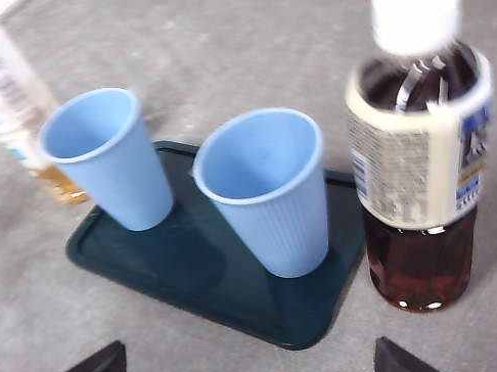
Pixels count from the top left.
Would pulling the dark tea bottle at (414,174) toward the cups mean dragging it to the left in the image? yes
If the camera fired its flash, would the cups catch more of that light than the dark tea bottle at (414,174)? no
A scanner reads this picture one horizontal line at a time, beginning with the bottom line. Which of the paler bottle at (0,96) or the dark tea bottle at (414,174) does it reach first? the dark tea bottle
Which side of the cups do I put my fingers on to slide it farther from the gripper, right or left, in the camera view? right
Suppose an object were set at the exact midpoint of the paler bottle at (0,96) and the dark tea bottle at (414,174). Would it show up left of the paler bottle at (0,96) in the image? no
In a depth map from this camera where larger values mean farther, would the cups have a larger value than the dark tea bottle at (414,174)? yes
